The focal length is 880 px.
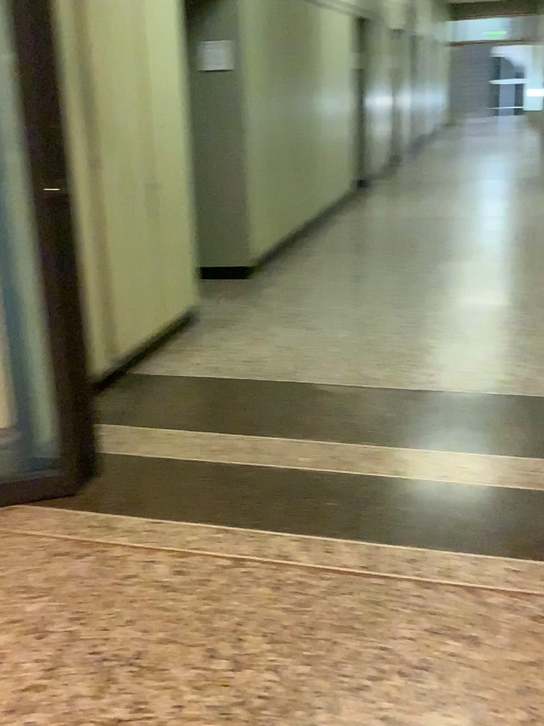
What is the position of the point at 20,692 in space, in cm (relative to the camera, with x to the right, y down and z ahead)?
(-64, 83, 222)

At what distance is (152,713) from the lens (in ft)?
7.00

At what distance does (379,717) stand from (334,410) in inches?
79.0

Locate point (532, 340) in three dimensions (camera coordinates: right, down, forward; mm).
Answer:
(1389, -121, 4767)

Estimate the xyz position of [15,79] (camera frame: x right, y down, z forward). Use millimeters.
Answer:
(-867, -958, 2913)

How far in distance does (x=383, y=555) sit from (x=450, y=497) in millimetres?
474

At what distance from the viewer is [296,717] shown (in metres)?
2.12

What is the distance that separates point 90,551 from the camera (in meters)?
2.90

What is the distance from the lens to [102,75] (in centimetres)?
435

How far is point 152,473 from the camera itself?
3.47 m

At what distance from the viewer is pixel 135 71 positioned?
15.4ft

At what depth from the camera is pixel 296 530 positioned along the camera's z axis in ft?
9.80

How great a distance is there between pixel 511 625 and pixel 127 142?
10.7ft

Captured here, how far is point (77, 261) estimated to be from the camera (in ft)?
14.2

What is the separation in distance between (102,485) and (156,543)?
53 centimetres

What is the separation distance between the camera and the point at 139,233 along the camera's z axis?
4.92 m
